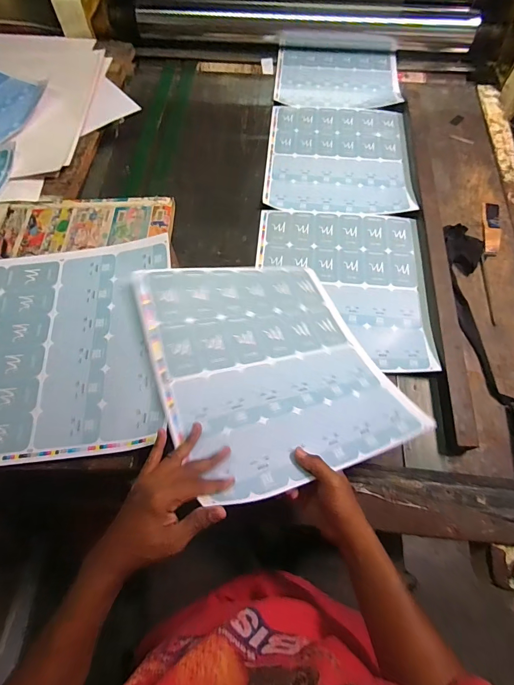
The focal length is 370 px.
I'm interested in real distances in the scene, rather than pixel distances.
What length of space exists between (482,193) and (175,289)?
0.788 metres

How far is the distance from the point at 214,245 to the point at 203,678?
71.9 centimetres

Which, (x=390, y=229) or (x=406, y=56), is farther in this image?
(x=406, y=56)

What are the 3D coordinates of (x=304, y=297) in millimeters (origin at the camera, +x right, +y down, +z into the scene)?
(91, -86, 702)

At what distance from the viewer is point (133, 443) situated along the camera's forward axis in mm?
501

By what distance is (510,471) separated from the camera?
61.4 centimetres

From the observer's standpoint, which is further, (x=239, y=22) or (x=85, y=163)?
(x=239, y=22)

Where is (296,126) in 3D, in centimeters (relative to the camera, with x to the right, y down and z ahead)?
(10.7, -59.1, 100.0)

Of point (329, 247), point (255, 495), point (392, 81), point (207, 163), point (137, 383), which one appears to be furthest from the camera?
point (392, 81)

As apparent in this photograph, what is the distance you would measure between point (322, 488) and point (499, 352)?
1.598 ft

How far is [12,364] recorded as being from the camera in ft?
1.868

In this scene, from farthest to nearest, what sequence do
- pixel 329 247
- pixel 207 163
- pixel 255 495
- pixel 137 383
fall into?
pixel 207 163
pixel 329 247
pixel 137 383
pixel 255 495

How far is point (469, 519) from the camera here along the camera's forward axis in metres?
0.572

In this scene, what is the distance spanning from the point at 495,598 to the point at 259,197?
4.387 ft

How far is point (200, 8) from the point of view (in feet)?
3.635

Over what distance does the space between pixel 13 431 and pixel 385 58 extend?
1394 millimetres

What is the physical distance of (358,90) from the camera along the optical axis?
3.465ft

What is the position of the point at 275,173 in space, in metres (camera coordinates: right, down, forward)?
(0.046, -0.424, 0.920)

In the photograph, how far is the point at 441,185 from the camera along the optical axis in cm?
89.2

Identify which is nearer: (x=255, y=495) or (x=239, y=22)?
(x=255, y=495)

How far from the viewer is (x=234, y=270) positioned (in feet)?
2.253

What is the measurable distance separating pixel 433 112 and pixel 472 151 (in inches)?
6.71

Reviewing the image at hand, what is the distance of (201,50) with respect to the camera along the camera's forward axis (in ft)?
3.948
